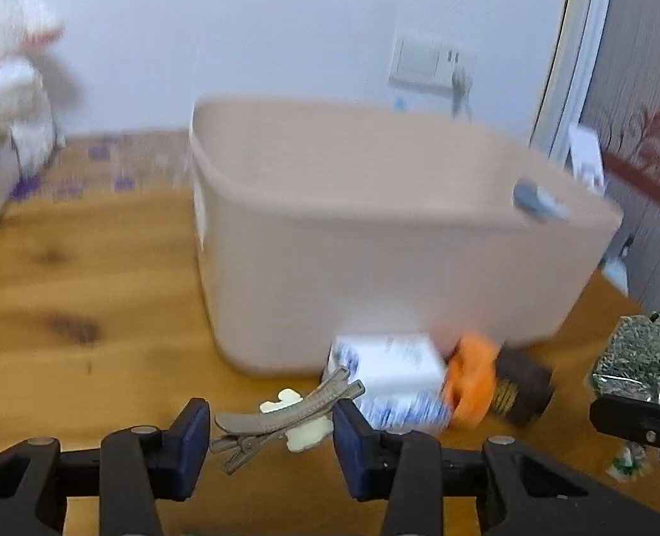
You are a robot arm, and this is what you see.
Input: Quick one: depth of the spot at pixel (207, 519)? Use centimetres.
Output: Approx. 19.4 cm
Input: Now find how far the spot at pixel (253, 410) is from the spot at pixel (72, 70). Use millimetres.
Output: Approx. 522 mm
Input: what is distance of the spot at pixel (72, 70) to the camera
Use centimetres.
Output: Approx. 51.9 cm
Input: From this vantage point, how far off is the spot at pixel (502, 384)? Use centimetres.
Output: Approx. 27.5 cm
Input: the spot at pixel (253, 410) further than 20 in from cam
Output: No
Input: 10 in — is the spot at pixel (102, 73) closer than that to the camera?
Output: No
